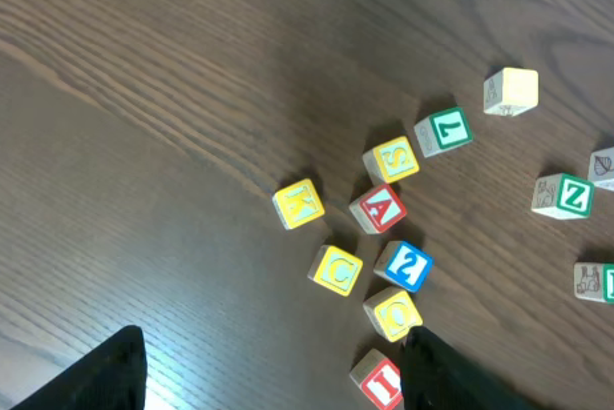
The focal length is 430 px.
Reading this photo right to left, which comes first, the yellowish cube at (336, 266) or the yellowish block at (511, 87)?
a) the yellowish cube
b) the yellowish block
b
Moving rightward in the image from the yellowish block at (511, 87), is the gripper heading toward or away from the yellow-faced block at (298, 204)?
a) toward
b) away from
b
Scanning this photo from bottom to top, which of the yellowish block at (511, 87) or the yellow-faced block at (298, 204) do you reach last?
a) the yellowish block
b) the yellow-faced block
a
